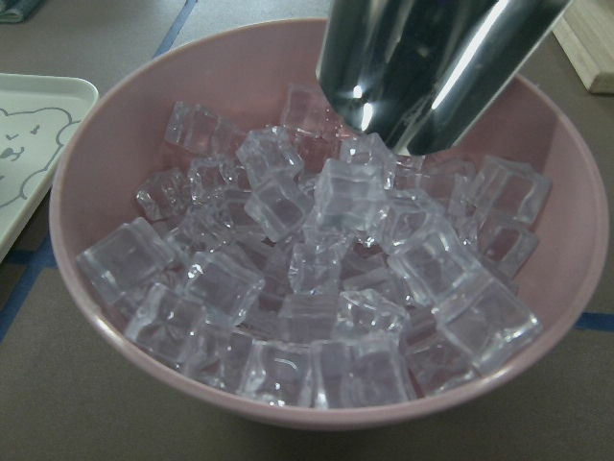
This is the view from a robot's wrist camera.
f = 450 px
Estimate how far from the lens the point at (558, 361) is. I need it in centimetres. Answer: approx. 21.8 centimetres
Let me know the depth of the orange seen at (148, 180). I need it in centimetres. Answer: no orange in view
Point to any ice. Answer: (326, 279)
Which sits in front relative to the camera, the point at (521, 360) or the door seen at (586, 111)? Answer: no door in this image
